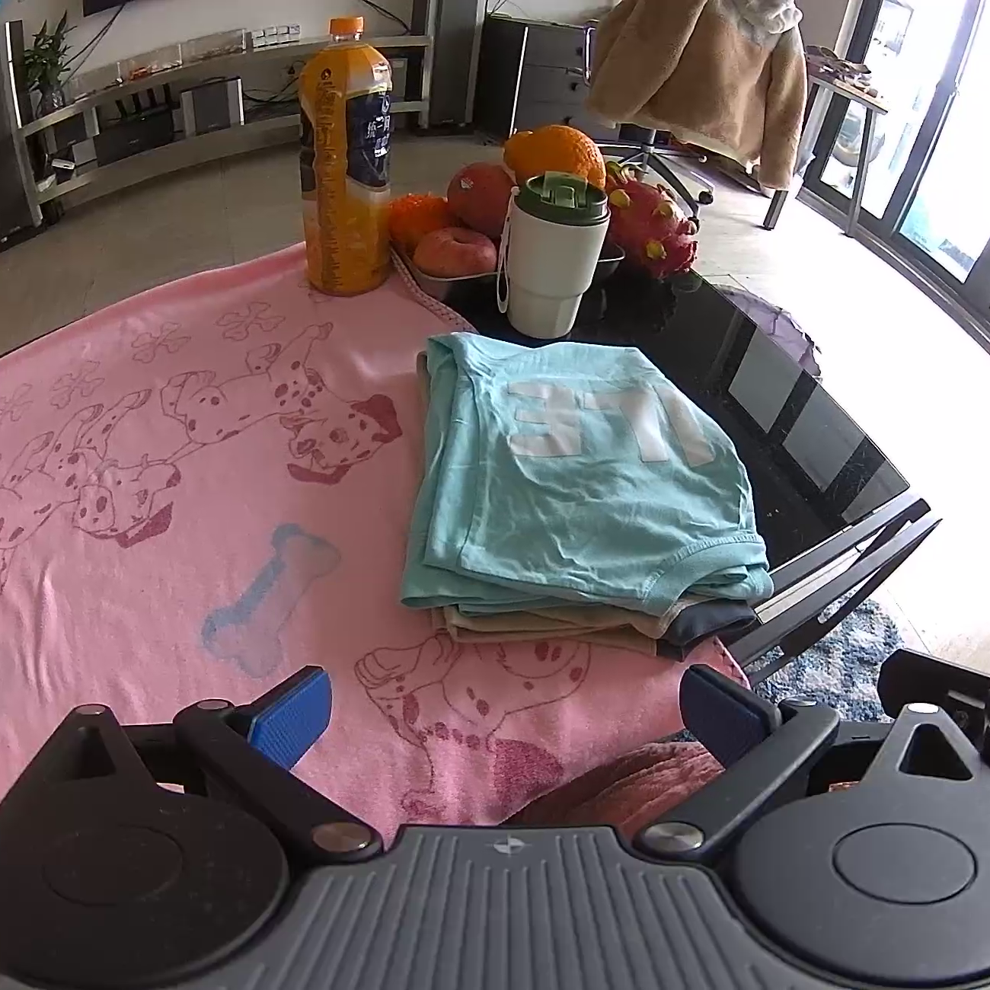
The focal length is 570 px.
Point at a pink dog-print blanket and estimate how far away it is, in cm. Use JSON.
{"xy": [96, 488], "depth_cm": 37.1}
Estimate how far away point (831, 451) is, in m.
0.501
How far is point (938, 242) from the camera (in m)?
1.828
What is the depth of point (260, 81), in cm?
155.4
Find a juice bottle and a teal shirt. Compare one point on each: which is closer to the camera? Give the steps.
Juice bottle: at (345, 164), depth ≈ 42.3 cm
Teal shirt: at (576, 473), depth ≈ 36.0 cm
Compare the depths: 36.0 < 42.3
Closer to the camera: teal shirt
